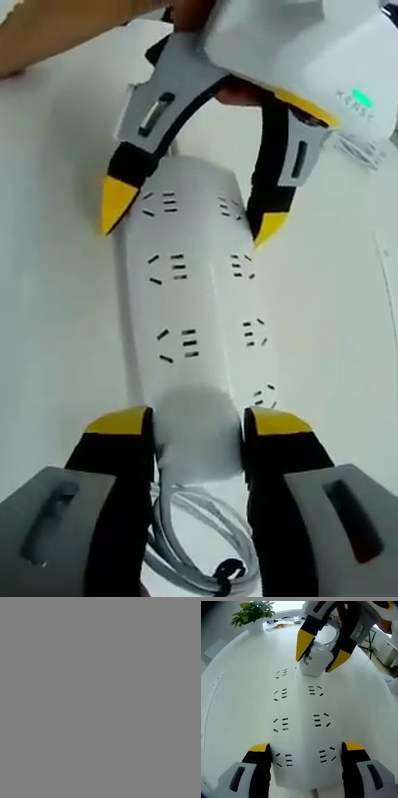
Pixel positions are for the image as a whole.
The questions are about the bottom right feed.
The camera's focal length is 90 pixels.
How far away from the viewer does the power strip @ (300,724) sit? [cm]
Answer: 9.6
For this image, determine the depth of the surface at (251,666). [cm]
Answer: 22.4
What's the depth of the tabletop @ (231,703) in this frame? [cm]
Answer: 16.5
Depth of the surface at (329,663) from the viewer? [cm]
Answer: 11.7
